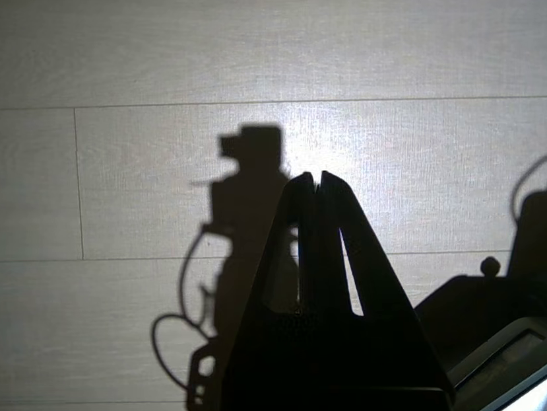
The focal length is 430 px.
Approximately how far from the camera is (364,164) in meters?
0.55

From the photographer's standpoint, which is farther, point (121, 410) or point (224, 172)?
point (121, 410)

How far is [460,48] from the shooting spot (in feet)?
1.73

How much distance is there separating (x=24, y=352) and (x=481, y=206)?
0.64 metres

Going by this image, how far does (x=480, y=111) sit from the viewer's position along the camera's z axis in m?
0.54

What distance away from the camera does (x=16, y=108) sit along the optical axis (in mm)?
549

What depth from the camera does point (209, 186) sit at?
0.55 meters

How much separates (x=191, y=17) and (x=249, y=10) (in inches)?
2.89

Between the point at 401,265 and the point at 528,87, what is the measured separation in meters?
0.27

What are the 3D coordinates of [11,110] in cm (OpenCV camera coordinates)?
(-33.5, -12.1, 54.9)

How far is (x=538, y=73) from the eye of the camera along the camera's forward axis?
529 mm

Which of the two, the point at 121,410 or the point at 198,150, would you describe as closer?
the point at 198,150

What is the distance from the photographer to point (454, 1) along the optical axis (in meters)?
0.52

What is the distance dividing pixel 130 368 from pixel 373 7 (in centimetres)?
56.4

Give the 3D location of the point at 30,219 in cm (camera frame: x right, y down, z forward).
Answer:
(-31.9, 1.8, 56.4)

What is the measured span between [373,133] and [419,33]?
0.439ft

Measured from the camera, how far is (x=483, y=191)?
1.792 ft

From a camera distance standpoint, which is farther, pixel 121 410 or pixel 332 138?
pixel 121 410

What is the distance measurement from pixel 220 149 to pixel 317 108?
13.2 centimetres

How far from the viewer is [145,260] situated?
56.5 centimetres

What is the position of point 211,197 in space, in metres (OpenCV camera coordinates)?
(-0.080, -0.010, 0.555)
